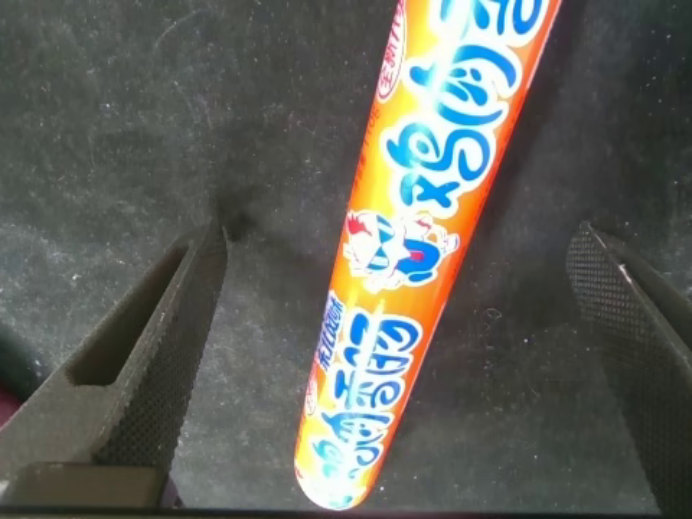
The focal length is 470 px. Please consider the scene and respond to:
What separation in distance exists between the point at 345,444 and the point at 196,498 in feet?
0.339

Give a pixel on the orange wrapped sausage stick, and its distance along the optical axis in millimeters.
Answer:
(423, 247), 96 millimeters

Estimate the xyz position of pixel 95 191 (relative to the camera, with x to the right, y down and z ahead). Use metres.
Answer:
(-0.067, -0.018, 0.127)

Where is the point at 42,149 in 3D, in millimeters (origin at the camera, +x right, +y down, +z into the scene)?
(-78, -28, 122)

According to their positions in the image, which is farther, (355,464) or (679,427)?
(355,464)

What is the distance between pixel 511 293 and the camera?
0.127 meters

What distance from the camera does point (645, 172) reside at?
4.15 inches

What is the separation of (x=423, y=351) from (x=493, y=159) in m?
0.050

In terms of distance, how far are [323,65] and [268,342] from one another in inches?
3.28

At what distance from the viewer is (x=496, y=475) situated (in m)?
0.166

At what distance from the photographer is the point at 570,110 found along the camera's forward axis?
0.331 feet

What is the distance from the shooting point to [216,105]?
0.111 m

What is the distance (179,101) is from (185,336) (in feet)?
0.180

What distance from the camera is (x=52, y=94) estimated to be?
11.4cm

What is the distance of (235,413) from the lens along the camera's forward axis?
0.166 metres

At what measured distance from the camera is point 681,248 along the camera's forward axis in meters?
0.114

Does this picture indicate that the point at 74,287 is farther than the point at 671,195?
Yes

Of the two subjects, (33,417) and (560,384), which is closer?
(33,417)
